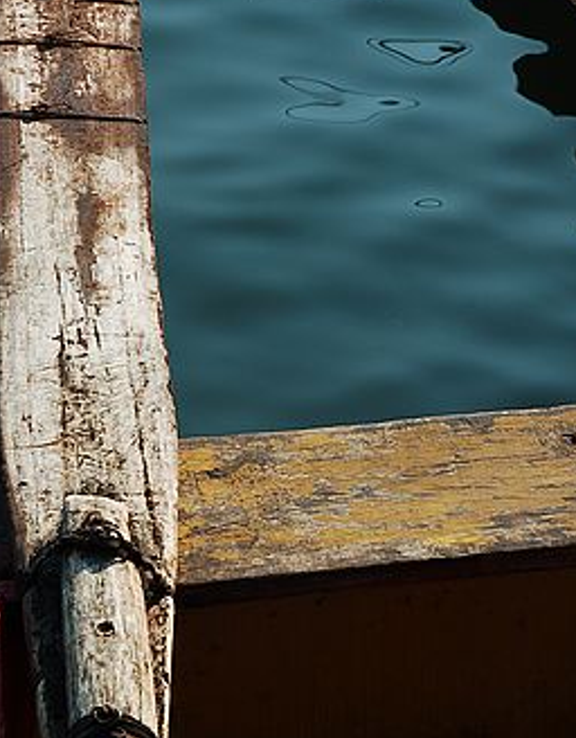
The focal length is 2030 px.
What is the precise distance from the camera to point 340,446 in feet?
8.94

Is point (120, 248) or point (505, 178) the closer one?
point (120, 248)

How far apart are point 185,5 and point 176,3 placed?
1.2 inches

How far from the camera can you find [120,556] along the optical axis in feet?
7.76

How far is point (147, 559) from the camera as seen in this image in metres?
2.40

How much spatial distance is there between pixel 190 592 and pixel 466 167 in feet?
10.9

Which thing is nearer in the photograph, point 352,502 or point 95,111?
point 352,502

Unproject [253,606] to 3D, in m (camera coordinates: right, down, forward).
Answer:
(-0.05, 0.31, 2.69)

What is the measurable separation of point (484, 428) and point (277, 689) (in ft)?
1.51

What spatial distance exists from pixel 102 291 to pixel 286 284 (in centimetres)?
231

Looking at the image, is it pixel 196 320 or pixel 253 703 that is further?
pixel 196 320

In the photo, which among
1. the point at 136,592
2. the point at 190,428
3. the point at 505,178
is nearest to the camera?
the point at 136,592

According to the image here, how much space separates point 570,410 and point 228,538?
0.56 m

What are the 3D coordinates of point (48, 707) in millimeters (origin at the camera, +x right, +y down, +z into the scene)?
(-263, 372, 2231)

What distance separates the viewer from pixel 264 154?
5622 millimetres

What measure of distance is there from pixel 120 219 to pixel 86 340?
0.29m

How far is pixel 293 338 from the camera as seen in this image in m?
4.91

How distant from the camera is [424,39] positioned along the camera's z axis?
6.31 metres

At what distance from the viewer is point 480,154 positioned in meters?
5.73

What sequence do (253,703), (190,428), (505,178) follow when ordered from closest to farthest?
(253,703) → (190,428) → (505,178)

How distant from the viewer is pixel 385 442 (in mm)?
2737

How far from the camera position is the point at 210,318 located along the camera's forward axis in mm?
4968

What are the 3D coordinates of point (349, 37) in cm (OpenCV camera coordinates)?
(19, -101, 626)
